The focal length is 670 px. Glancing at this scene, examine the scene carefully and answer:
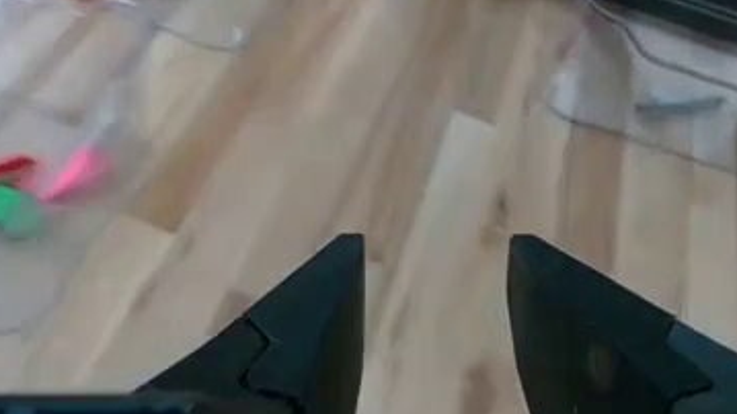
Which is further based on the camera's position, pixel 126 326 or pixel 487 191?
pixel 487 191

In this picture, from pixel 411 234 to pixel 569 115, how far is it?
0.575 feet

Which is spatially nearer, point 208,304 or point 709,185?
point 208,304

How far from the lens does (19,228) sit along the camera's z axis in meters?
0.391

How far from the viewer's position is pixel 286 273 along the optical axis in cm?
40.1

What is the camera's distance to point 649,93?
1.767 ft

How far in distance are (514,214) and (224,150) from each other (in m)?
0.199

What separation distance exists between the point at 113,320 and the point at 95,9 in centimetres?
25.6

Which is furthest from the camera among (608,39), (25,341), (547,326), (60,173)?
(608,39)

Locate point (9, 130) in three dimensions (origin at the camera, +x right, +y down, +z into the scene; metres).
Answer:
(-0.229, -0.050, 0.427)

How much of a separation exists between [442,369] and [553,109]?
23.5 cm

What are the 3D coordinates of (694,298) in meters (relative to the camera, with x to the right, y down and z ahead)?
(0.214, 0.059, 0.434)

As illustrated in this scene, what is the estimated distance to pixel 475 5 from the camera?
1.870ft

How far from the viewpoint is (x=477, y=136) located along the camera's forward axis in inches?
19.07

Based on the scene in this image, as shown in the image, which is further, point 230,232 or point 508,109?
point 508,109

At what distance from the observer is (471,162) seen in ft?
1.542

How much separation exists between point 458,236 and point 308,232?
0.097 meters

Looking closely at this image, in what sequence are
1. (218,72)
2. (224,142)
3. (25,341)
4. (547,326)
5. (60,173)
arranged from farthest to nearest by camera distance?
1. (218,72)
2. (224,142)
3. (60,173)
4. (25,341)
5. (547,326)

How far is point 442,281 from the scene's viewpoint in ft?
1.356

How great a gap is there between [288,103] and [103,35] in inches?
5.79

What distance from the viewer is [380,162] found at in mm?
458

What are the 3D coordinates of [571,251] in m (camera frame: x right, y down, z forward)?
(0.135, 0.029, 0.440)

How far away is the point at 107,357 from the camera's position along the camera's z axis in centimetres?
35.9
